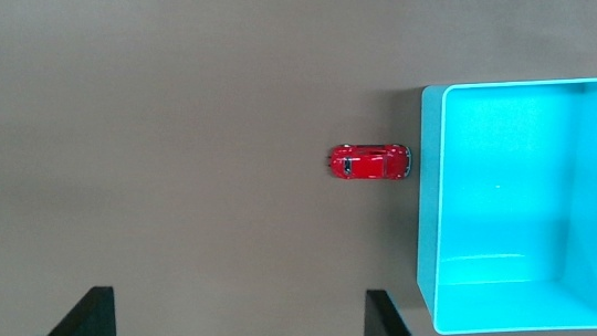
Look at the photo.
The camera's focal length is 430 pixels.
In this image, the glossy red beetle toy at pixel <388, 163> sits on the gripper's right.
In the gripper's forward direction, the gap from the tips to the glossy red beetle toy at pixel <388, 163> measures forty-one centimetres.
